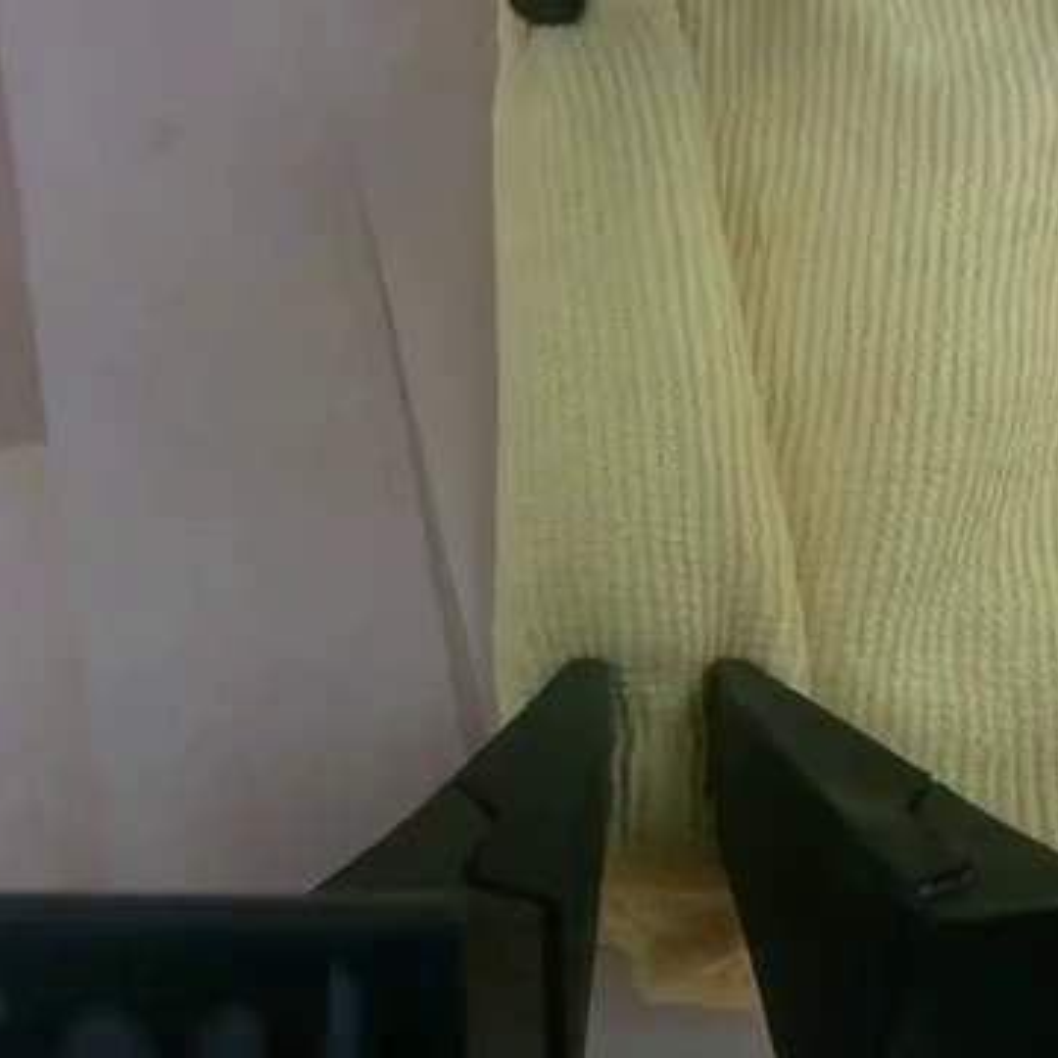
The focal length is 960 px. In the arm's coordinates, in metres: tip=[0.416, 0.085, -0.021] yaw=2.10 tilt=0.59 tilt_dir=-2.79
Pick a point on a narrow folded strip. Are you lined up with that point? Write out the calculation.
Narrow folded strip: pixel (650, 636)
Where the gripper would land: (649, 695)
Offset right in the image ~ -0.001 m
Offset up in the image ~ 0.006 m
Image right, in the arm's axes = (cos(yaw), sin(yaw)) = (cos(2.10), sin(2.10)) = (-0.505, 0.863)
Image up, in the arm's axes = (-sin(yaw), cos(yaw)) = (-0.863, -0.505)
Move = offset right * image right + offset up * image up = -0.001 * (-0.505, 0.863) + 0.006 * (-0.863, -0.505) = (-0.005, -0.004) m
New position = tip + move = (0.416, 0.085) + (-0.005, -0.004) = (0.411, 0.081) m
Length of the move = sqrt((-0.005)**2 + (-0.004)**2) = 0.006 m
Lined up (within 0.02 m)? 0.006 < 0.02, so yes
